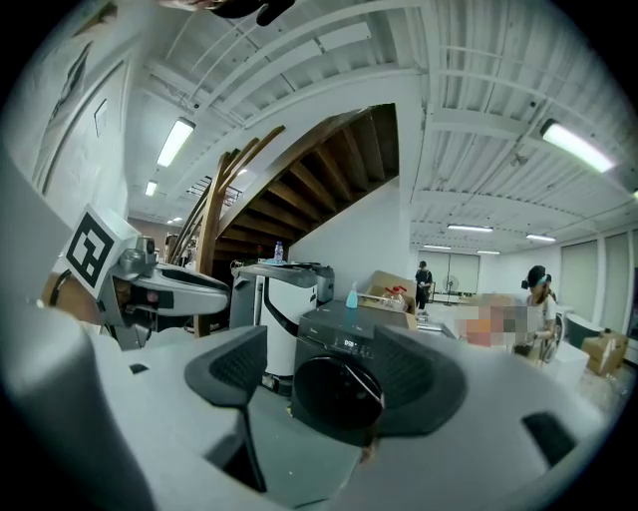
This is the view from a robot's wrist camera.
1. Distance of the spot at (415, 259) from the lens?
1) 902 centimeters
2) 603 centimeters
2
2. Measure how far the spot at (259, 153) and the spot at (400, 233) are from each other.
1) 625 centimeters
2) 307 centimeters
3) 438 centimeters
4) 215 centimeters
4
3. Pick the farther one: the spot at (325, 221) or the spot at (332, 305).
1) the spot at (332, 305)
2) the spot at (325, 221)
2
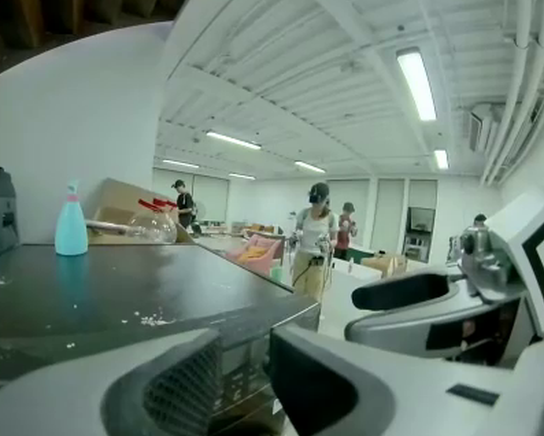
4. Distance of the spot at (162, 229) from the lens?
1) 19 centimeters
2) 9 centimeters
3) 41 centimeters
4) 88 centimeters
4
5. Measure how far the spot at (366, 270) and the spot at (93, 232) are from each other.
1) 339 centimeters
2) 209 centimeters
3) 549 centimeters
1
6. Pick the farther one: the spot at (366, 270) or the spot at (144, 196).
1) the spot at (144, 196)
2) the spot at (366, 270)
2
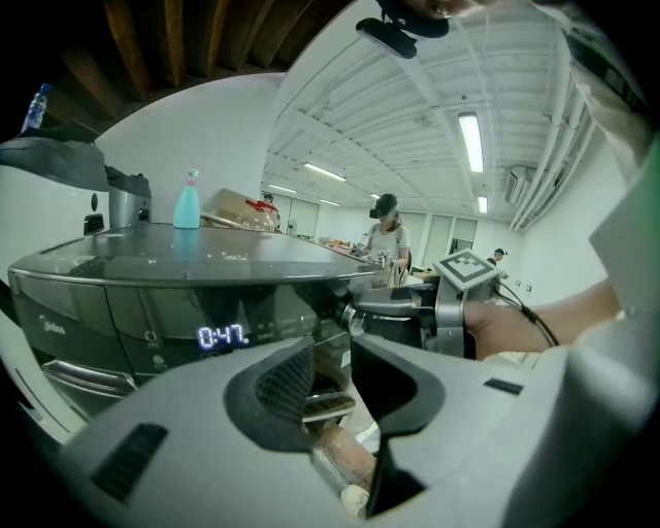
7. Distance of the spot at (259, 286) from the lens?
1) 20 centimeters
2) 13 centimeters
2
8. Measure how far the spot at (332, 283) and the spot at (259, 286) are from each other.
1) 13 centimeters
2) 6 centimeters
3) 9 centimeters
3
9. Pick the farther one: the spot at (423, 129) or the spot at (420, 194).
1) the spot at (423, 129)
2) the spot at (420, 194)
2
